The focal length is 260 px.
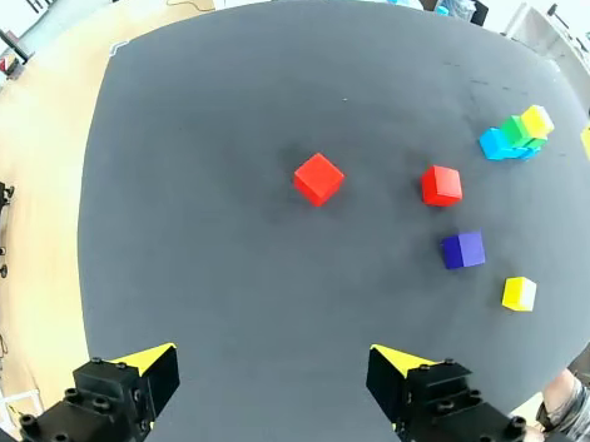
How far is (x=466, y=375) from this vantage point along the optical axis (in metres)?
0.061

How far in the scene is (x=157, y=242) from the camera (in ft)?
0.754

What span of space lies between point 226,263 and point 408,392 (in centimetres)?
18.9

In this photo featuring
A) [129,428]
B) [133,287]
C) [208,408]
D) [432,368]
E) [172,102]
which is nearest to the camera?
[129,428]

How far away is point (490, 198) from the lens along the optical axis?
0.250 m

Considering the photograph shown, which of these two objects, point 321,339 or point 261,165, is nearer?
point 321,339

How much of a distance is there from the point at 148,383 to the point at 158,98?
323 millimetres

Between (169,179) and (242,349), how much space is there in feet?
0.595

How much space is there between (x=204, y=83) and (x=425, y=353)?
15.09 inches

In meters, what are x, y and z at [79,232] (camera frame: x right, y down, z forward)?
(-0.249, 0.005, 0.232)

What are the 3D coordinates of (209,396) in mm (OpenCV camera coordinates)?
(-76, 159, 193)

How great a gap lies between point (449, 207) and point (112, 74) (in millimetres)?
500

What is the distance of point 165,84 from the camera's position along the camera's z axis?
0.930ft

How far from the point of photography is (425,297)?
220mm

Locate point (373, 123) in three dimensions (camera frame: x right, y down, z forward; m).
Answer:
(0.087, -0.108, 0.267)

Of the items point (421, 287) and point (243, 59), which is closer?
point (421, 287)

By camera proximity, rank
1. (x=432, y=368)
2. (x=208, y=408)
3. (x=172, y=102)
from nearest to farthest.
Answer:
1. (x=432, y=368)
2. (x=208, y=408)
3. (x=172, y=102)

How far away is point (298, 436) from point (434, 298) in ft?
0.600

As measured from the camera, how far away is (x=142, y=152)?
0.840 ft

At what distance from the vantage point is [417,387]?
6.3cm

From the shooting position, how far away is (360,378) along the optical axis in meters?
0.200

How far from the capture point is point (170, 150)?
25.6 cm

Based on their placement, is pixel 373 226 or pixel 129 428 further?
pixel 373 226
